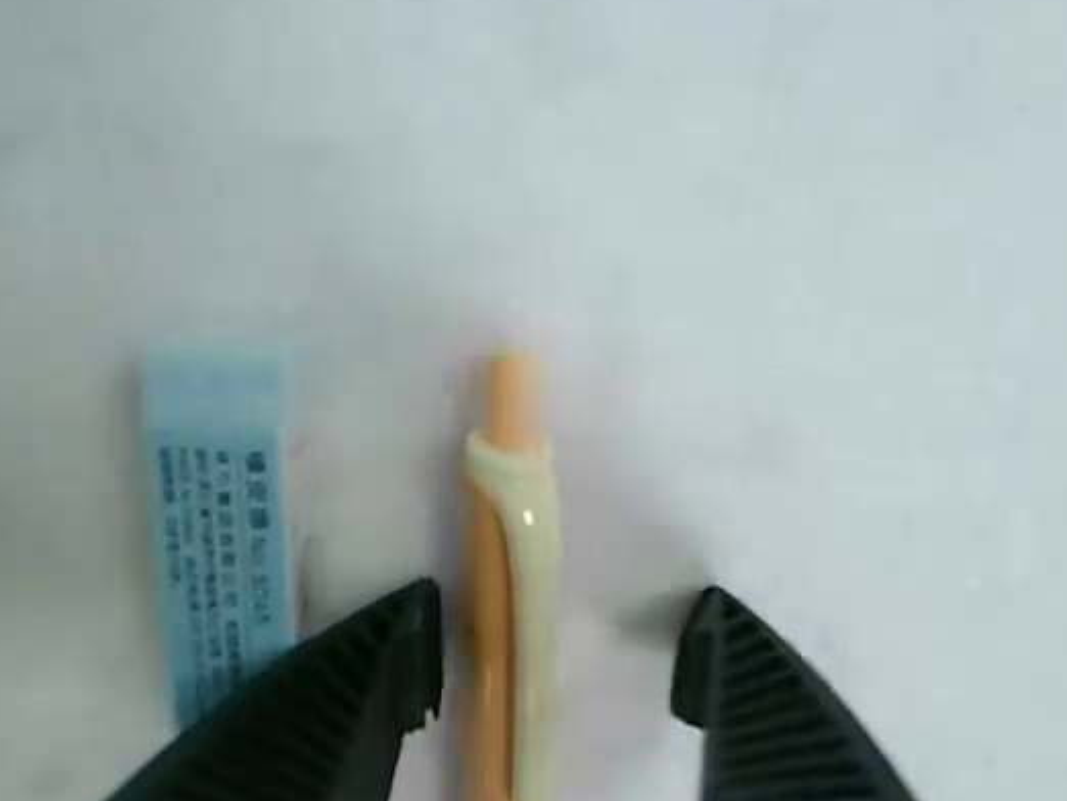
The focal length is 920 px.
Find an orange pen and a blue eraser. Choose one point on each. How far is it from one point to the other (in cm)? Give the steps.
Orange pen: pixel (503, 644), depth ≈ 13.5 cm
Blue eraser: pixel (217, 552), depth ≈ 12.5 cm
Difference across the image ≈ 4.1 cm
Depth difference = 13.5 - 12.5 = 1.0 cm
Distance = sqrt(difference across the image^2 + depth difference^2) = sqrt(4.1^2 + 1.0^2) = 4.2 cm
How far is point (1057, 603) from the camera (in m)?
0.141
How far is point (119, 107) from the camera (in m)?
0.115
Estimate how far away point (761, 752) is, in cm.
9.6
